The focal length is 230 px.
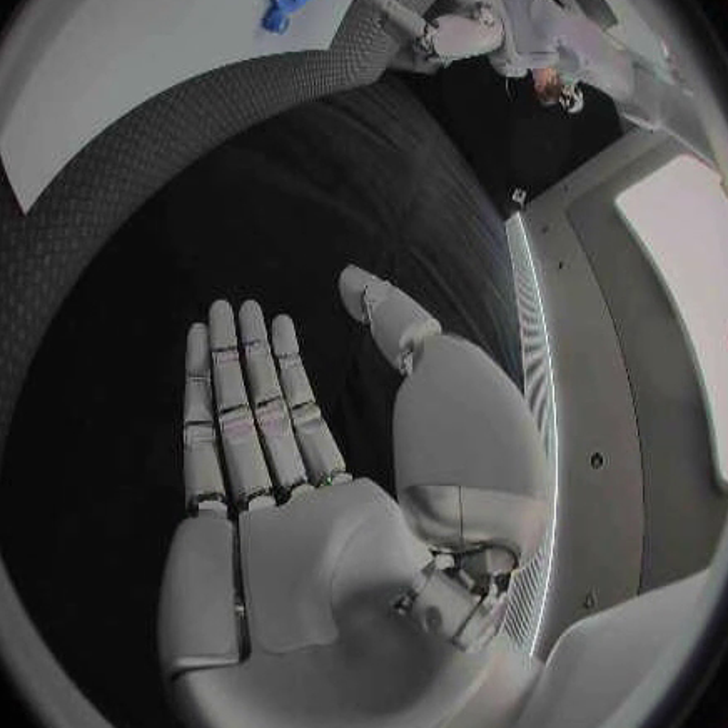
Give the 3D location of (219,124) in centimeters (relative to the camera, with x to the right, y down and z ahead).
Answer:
(-15.7, -21.0, 15.7)

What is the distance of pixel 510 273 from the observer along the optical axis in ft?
6.874

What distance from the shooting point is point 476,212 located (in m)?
1.854

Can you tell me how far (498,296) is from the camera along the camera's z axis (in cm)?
164.1

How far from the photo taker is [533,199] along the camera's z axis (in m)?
2.188

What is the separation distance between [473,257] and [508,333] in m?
0.564

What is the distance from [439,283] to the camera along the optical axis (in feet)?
3.633

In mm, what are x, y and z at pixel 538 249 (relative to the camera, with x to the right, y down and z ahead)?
(1912, -962, 1889)

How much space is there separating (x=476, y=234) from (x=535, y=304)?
774mm

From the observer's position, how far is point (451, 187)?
1.604 metres

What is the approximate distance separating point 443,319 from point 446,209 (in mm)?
847

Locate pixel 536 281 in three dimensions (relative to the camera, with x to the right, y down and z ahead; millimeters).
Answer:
(1727, -631, 1793)

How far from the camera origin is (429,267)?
1.085 meters

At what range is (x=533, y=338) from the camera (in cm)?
162.4

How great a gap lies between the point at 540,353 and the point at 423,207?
1.310 meters

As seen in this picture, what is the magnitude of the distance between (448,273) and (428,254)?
0.571 ft

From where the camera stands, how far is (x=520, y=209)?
7.814 ft

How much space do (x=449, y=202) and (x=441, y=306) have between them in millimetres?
922
